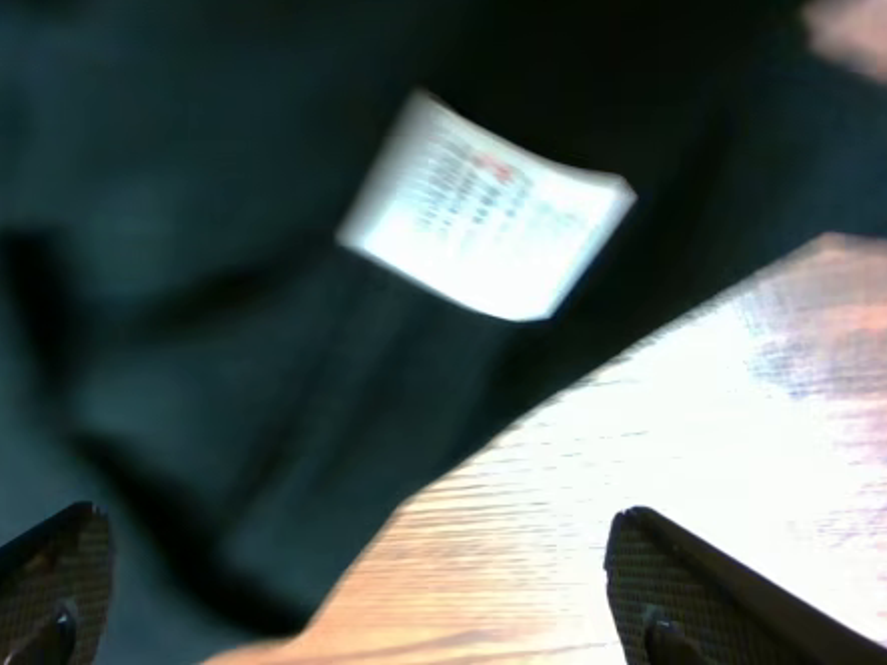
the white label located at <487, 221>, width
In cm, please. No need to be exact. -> 5 centimetres
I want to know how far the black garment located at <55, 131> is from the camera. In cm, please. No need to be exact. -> 17 centimetres
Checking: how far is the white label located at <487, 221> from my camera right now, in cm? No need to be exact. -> 15 centimetres
